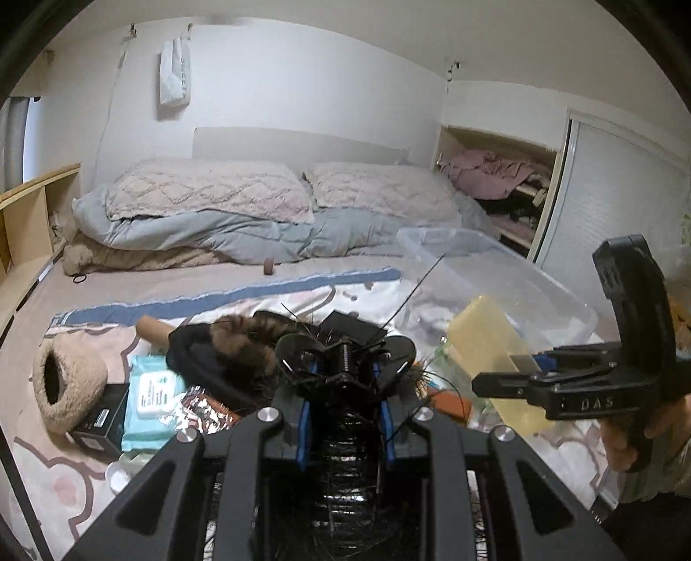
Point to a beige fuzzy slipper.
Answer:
(68, 380)

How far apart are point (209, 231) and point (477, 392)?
75.1 centimetres

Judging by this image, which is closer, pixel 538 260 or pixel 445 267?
pixel 445 267

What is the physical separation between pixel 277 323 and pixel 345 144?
112.2 cm

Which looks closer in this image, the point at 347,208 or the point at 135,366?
the point at 135,366

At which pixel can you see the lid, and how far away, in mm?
(486, 345), 171 mm

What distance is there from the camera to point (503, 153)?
130.5 centimetres

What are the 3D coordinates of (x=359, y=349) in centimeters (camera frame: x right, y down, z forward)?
(0.6, 2.8, 10.9)

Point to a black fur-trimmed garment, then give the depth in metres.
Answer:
(240, 345), 0.283 metres

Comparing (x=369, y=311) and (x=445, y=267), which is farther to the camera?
(x=369, y=311)

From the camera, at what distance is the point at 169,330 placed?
0.350 m

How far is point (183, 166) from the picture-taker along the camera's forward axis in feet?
2.438

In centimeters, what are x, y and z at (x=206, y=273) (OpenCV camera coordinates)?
(-38.2, -2.4, 67.5)

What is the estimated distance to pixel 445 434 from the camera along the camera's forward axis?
0.066m

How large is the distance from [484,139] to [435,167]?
0.386 metres

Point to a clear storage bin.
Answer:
[499,266]

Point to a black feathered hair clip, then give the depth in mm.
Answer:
[345,362], 103 mm

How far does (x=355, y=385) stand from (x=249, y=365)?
0.755 ft

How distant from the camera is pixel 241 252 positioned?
0.740 meters

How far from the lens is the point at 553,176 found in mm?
925

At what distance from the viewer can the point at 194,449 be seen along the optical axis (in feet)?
0.189

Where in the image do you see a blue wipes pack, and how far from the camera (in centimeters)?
(152, 393), 25.7 centimeters

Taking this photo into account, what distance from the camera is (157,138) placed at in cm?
80.3
